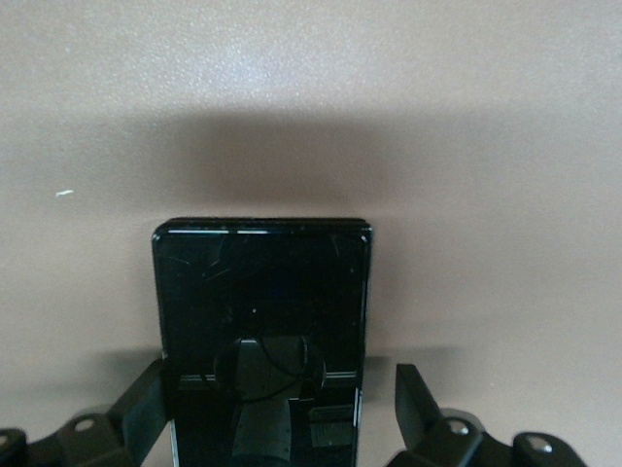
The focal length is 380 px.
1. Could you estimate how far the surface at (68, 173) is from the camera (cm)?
I'd say 11.8 centimeters.
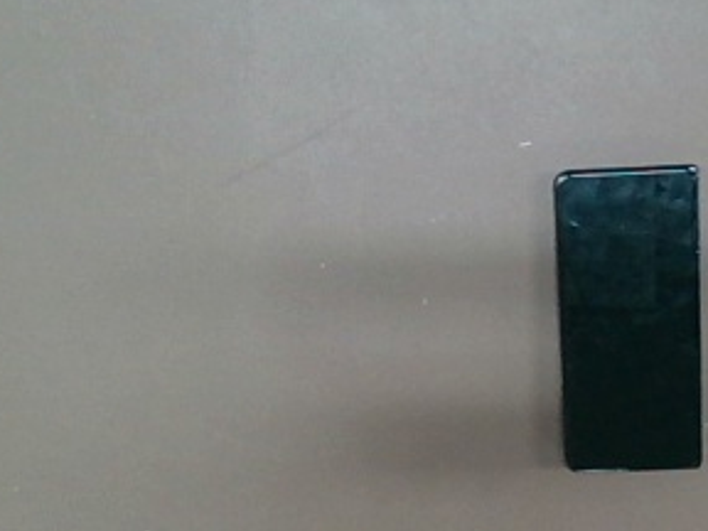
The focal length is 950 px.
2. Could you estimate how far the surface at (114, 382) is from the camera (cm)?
I'd say 51.8 centimeters.
